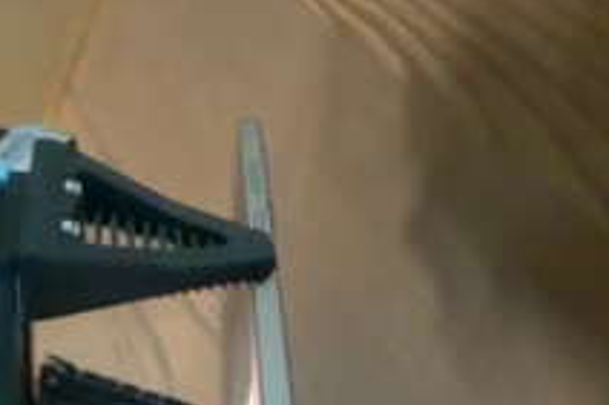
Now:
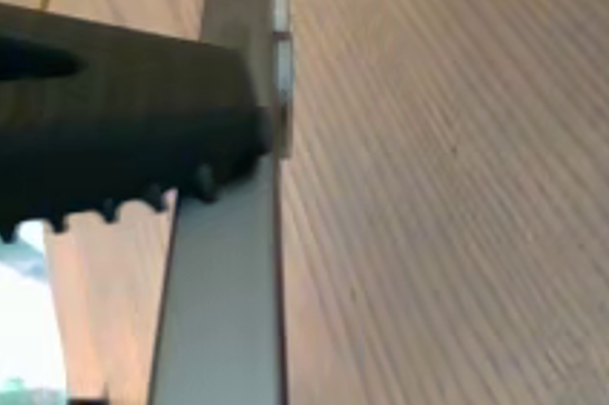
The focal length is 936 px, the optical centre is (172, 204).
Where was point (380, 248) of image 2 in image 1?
[307, 362]
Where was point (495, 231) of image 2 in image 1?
[372, 338]
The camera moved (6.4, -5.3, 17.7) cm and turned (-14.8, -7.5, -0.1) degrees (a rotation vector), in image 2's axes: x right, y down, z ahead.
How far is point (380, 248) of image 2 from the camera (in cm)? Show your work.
Match in image 1: (307, 362)
Lens distortion: small
Without the rotation = (307, 362) rotated by (14.8, 7.5, 0.1) degrees = (434, 120)
Parallax in y = 120 - 248 = -128 px
Pixels from centre = 120 - 204 = -84 px
Depth = (focal length * move down - pixels from centre * move ahead) / parallax = (936 * (-5.3) - (-84) * 17.7) / (-128) = (-4960.8 - (-1486.8)) / (-128) = -3474 / (-128) = 27.1 cm
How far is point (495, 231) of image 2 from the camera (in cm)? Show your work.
Match in image 1: (372, 338)
Lens distortion: small
Without the rotation = (372, 338) rotated by (14.8, 7.5, 0.1) degrees = (504, 95)
Parallax in y = 95 - 231 = -136 px
Pixels from centre = 95 - 204 = -109 px
Depth = (focal length * move down - pixels from centre * move ahead) / parallax = (936 * (-5.3) - (-109) * 17.7) / (-136) = (-4960.8 - (-1929.3)) / (-136) = -3031.5 / (-136) = 22.3 cm
